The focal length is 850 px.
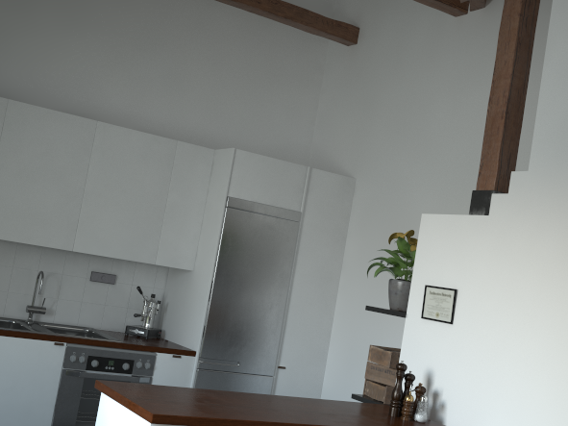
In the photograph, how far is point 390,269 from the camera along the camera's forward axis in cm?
503

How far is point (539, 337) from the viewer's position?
389 cm

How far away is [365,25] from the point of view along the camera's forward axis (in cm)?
686

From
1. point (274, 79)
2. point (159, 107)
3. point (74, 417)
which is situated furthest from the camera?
point (274, 79)

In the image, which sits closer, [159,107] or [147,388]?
[147,388]

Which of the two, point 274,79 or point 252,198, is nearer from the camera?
point 252,198

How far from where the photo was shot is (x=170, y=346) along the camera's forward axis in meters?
5.96

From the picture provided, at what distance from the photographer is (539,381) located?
3844 mm

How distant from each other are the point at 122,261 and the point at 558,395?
365 cm

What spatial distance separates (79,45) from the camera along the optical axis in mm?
6247

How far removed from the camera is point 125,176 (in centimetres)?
596

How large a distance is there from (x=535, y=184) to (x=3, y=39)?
12.6ft

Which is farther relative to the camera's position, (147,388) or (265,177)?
(265,177)

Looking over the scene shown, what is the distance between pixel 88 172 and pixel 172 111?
41.3 inches

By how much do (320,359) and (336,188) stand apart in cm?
129

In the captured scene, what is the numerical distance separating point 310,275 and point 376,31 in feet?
6.57

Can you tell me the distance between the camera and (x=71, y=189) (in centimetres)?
577

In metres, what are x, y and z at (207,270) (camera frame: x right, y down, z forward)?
(-0.54, 0.41, 6.03)

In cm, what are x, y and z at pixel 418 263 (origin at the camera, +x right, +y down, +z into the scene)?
(75, 28, 473)

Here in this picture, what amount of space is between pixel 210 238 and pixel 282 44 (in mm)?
1940

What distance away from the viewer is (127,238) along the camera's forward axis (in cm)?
597

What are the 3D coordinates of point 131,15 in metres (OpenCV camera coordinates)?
(-1.15, -1.49, 6.44)

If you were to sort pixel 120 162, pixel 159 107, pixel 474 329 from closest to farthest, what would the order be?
1. pixel 474 329
2. pixel 120 162
3. pixel 159 107
